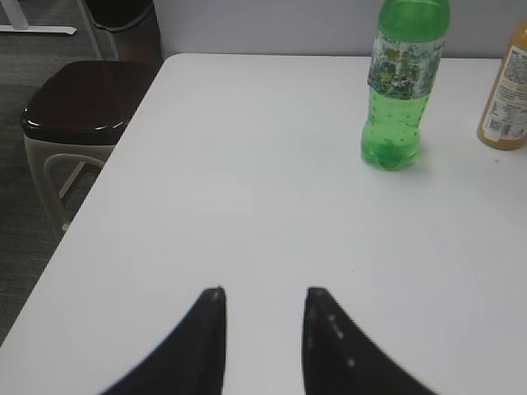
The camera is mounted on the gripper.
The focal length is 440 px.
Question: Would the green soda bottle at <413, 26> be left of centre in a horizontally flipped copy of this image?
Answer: yes

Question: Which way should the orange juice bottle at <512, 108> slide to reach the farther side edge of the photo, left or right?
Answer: left

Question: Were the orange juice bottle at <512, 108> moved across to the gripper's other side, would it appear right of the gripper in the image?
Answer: no

